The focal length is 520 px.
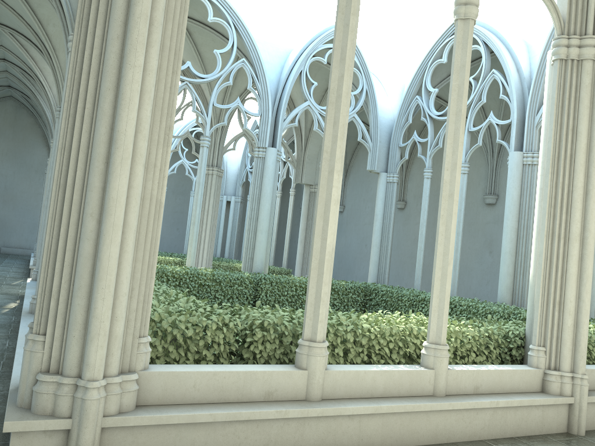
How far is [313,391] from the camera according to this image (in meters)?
3.97

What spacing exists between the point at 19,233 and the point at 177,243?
796cm

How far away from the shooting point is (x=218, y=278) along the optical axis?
449 inches

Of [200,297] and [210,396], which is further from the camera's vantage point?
[200,297]

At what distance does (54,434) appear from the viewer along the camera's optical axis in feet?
9.99

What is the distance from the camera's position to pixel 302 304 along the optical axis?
40.5ft

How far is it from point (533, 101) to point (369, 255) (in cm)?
1253

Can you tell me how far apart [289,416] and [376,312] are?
9.52 metres

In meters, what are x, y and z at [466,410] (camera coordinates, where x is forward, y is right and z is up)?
(4.52, 1.48, -1.65)

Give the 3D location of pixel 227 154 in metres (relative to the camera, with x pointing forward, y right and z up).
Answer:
(26.93, -3.66, 3.57)

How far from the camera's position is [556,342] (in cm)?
525

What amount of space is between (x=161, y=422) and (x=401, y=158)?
61.1 feet

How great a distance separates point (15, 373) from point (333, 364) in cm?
244

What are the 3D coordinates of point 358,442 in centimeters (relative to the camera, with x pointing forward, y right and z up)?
(401, 47, -171)

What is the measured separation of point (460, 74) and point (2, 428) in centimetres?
475

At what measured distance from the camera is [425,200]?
43.7ft

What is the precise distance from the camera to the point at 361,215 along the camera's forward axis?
2341 centimetres

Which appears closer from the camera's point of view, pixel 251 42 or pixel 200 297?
pixel 200 297

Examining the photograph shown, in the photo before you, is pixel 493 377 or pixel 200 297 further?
pixel 200 297

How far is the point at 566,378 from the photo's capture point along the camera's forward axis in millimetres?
5146

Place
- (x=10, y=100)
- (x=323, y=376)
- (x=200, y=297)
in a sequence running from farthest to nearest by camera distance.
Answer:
(x=10, y=100) > (x=200, y=297) > (x=323, y=376)

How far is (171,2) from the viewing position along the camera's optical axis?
11.5 ft

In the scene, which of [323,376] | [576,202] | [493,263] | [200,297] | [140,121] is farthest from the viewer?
[493,263]
